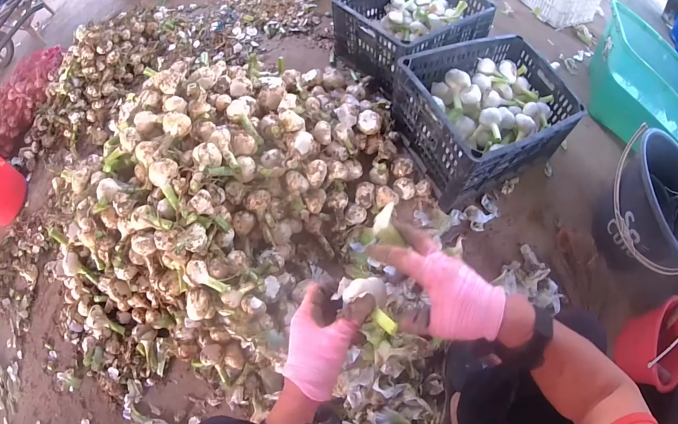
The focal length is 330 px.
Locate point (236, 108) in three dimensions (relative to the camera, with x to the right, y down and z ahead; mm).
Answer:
(-217, -226, 669)

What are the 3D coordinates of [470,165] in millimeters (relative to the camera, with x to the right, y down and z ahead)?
(252, -88, 594)

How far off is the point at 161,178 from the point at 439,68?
68.1cm

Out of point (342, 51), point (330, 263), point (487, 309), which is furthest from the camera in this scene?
point (342, 51)

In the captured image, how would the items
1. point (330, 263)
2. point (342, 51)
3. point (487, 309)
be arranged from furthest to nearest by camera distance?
point (342, 51) → point (330, 263) → point (487, 309)

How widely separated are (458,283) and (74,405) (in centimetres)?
99.9

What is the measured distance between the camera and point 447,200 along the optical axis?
75.5 centimetres

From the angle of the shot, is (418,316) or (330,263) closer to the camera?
(418,316)

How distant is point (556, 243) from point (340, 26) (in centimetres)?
84.7

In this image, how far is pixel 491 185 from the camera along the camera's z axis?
0.794m

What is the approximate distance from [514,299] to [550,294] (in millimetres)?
525

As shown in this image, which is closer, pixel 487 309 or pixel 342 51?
pixel 487 309

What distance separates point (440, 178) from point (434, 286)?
48.8 centimetres

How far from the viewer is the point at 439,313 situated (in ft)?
1.013

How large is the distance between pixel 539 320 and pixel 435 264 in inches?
5.10

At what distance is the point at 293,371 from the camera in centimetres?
28.8

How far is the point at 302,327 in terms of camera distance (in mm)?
320

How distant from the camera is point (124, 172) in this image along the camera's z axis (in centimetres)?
64.5

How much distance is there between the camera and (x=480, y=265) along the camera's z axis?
75.0cm

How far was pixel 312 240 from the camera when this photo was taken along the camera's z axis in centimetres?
76.1

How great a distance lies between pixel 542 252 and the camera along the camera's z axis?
75.2cm

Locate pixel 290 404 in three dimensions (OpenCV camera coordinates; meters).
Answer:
(-0.040, 0.181, 0.273)
